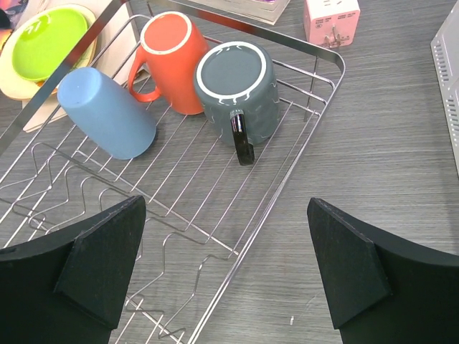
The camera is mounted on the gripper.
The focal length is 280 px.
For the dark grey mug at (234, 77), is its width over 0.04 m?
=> Yep
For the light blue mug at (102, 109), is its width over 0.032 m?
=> Yep
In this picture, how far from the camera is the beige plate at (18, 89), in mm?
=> 466 mm
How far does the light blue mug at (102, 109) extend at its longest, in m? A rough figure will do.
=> 0.12 m
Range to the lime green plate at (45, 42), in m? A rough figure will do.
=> 0.49 m
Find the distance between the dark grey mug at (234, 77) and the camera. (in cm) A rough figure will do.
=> 27 cm
